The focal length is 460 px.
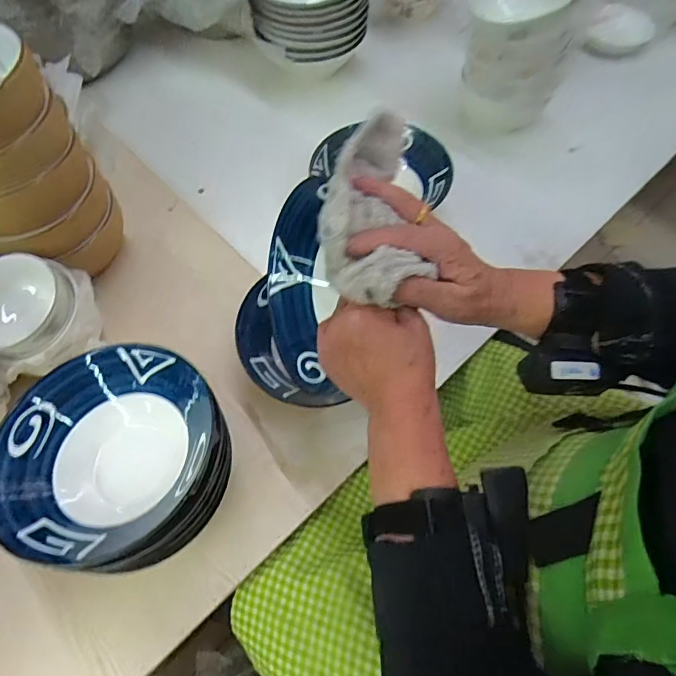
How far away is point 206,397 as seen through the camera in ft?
1.391

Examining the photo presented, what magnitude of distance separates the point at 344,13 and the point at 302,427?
602mm

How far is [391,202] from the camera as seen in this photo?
12.93 inches

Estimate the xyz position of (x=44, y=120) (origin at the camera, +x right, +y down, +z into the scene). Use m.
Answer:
(-0.328, -0.243, 0.512)

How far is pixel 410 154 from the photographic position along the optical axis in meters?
0.647

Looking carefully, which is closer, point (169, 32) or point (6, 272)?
point (6, 272)

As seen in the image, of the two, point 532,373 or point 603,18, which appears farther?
point 603,18

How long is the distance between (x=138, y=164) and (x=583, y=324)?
721mm

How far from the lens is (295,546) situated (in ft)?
1.594

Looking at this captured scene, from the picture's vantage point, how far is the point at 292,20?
0.698 m

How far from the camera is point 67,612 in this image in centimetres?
46.1

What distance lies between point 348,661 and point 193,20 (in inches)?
39.90

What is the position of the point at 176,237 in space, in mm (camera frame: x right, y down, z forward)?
(-232, -144, 657)

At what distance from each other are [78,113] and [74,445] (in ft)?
1.819

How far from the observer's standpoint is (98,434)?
1.420ft

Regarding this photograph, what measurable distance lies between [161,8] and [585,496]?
980 millimetres

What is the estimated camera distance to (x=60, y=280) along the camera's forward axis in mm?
521

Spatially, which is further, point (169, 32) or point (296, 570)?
point (169, 32)

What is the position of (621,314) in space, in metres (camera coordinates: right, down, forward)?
(0.215, -0.018, 0.349)

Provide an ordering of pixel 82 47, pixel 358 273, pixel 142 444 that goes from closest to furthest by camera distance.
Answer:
pixel 358 273, pixel 142 444, pixel 82 47

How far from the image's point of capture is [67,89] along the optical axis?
676mm

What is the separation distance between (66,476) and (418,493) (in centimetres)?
32.5

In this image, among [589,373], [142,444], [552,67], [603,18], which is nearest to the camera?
[589,373]
